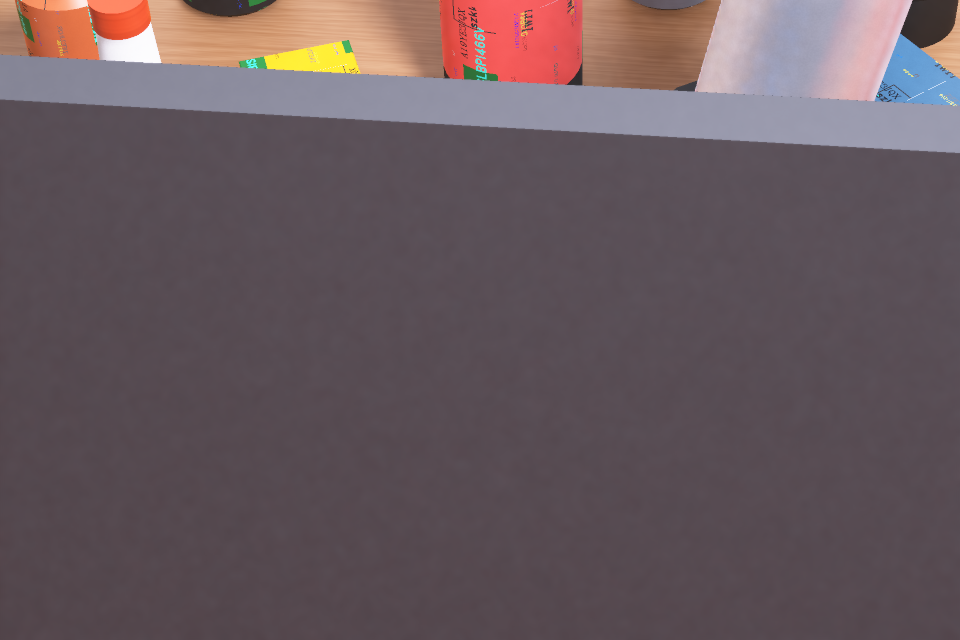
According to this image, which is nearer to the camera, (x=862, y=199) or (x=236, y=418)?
(x=862, y=199)

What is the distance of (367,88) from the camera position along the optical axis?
1.969 ft

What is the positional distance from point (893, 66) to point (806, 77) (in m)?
0.422

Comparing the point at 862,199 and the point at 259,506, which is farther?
the point at 259,506

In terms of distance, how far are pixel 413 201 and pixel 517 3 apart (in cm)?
62.5

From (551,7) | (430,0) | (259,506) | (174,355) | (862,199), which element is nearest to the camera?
(862,199)

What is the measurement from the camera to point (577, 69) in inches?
50.69

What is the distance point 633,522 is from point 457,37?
597 mm

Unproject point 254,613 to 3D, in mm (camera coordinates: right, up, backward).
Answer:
(-85, -111, -782)

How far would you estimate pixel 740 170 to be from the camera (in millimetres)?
587

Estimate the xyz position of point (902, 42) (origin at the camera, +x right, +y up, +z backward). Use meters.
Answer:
(0.269, 0.177, -1.314)

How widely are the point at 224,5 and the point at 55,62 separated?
78.9cm

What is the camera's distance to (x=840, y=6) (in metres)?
0.868

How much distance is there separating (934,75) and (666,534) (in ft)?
2.157

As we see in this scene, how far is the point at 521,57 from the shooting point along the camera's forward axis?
124.7cm

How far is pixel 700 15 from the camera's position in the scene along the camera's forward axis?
1386 millimetres

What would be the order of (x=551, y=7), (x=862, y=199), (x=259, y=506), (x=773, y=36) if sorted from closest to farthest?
(x=862, y=199) < (x=259, y=506) < (x=773, y=36) < (x=551, y=7)

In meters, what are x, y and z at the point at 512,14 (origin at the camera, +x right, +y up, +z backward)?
(0.019, 0.181, -1.223)

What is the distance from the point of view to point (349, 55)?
132.6 cm

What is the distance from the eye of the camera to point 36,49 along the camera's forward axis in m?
1.254

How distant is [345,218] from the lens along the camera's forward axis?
621 millimetres

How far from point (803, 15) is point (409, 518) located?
0.973ft
